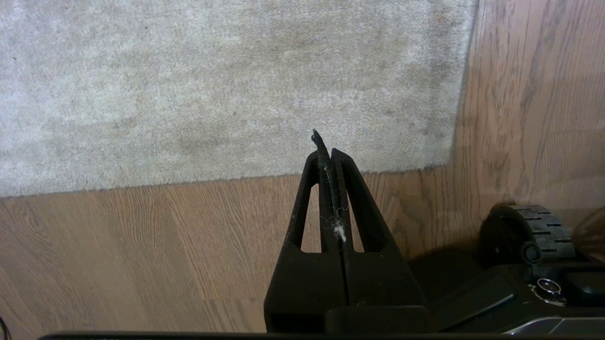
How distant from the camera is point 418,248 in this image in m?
0.580

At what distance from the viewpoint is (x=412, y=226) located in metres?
0.559

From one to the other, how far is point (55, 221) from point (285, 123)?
19.02 inches

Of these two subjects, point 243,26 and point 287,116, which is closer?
point 243,26

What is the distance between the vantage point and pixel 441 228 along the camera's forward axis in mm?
560

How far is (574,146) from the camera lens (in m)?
0.486

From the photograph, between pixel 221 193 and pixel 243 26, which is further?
pixel 221 193

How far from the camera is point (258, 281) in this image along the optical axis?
2.025ft

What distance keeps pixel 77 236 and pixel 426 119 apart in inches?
26.00

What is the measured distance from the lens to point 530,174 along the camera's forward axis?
20.04 inches

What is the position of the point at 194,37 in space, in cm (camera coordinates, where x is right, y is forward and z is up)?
(-14.8, 41.7, 18.7)

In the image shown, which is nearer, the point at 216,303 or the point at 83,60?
the point at 83,60

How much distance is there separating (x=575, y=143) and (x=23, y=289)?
1085 millimetres

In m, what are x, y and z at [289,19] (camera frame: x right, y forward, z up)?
(-0.017, 0.407, 0.205)

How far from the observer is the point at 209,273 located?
61.2cm

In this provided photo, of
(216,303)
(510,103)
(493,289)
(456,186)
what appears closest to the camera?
(493,289)

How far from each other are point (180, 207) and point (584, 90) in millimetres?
666

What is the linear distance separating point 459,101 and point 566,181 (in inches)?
10.00

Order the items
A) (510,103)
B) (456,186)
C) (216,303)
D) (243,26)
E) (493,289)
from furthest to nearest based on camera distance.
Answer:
1. (216,303)
2. (456,186)
3. (510,103)
4. (243,26)
5. (493,289)

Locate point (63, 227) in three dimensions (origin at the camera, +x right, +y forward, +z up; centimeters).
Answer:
(-45.4, 57.8, -10.2)

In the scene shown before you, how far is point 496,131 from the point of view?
478 millimetres

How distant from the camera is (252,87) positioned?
445 millimetres

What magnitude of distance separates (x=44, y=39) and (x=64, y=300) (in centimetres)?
54.2
